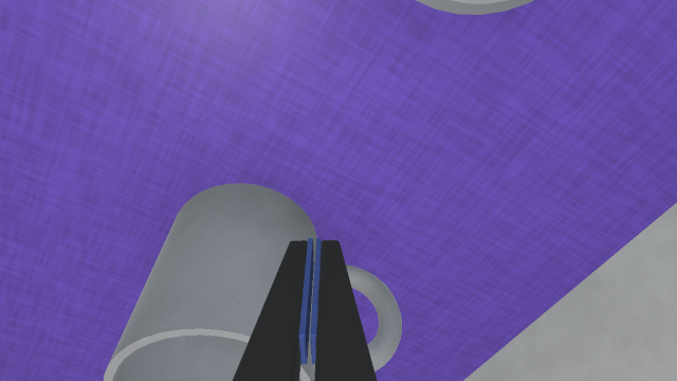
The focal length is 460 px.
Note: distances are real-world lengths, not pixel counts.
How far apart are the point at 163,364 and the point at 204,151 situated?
0.304 ft

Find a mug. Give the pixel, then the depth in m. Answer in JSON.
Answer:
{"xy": [225, 289], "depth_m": 0.157}

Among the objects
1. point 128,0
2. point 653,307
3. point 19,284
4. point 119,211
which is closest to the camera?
point 128,0

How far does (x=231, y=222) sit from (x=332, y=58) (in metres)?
0.078

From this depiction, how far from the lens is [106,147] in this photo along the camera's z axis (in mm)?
201

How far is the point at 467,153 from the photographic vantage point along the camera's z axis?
208 mm

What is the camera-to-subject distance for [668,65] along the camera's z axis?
0.187 meters

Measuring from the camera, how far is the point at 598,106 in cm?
19.7

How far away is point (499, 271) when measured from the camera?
248mm

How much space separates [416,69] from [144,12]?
107 millimetres

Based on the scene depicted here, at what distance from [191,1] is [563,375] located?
649 mm

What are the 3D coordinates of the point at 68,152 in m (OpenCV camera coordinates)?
(-0.120, -0.017, 0.202)

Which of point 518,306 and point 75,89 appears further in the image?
point 518,306

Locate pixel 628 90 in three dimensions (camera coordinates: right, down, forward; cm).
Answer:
(12.3, -4.2, 19.3)

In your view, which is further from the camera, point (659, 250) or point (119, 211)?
point (659, 250)

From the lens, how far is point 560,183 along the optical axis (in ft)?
0.715

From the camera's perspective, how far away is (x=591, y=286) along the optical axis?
0.630 m

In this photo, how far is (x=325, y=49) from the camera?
0.180 meters
